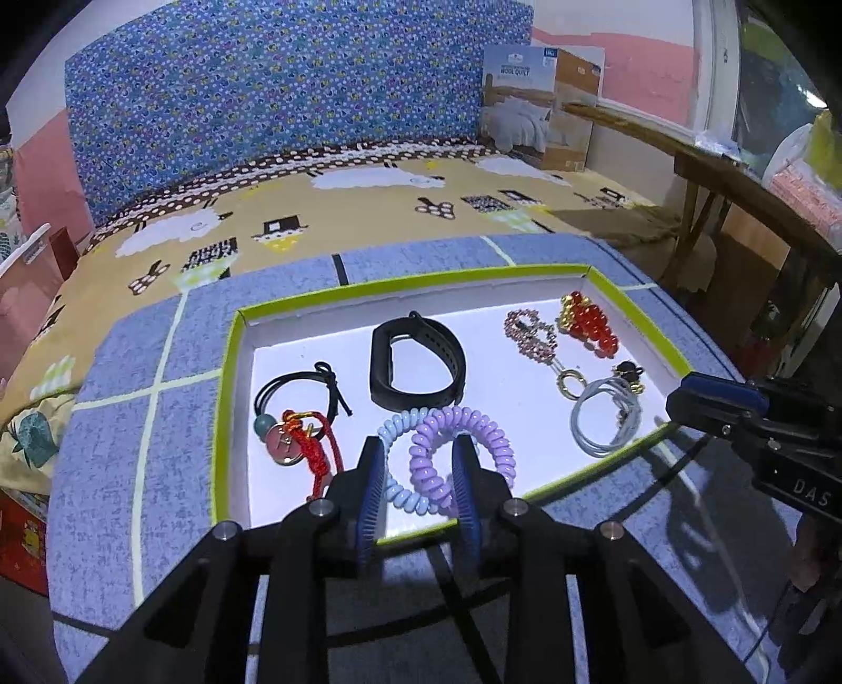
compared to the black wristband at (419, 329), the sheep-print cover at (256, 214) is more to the left in this shot.
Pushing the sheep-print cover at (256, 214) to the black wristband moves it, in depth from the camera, closer
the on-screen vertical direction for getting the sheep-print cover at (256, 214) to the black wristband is down
